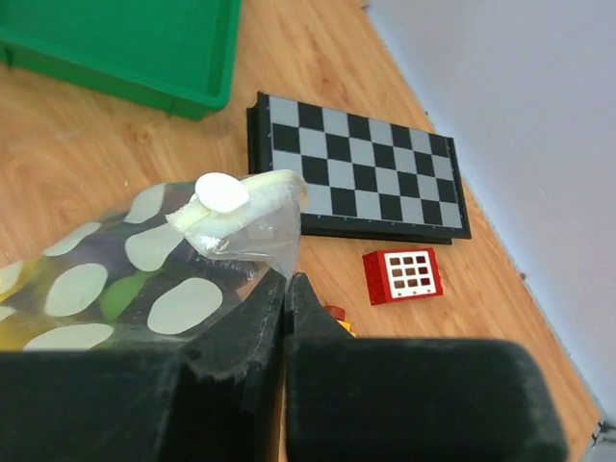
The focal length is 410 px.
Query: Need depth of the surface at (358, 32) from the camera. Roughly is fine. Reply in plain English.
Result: The surface at (358, 32) sits about 25 in away.
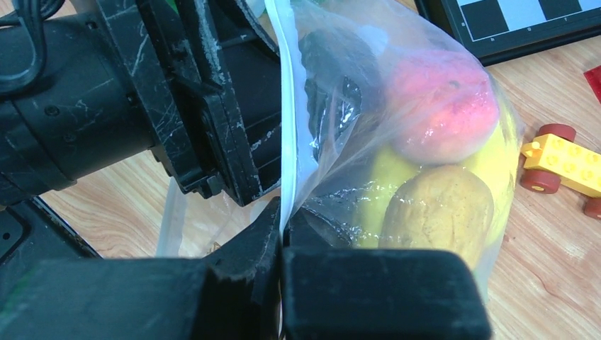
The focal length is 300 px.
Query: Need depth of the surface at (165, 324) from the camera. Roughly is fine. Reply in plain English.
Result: The surface at (165, 324) sits about 1 in away.
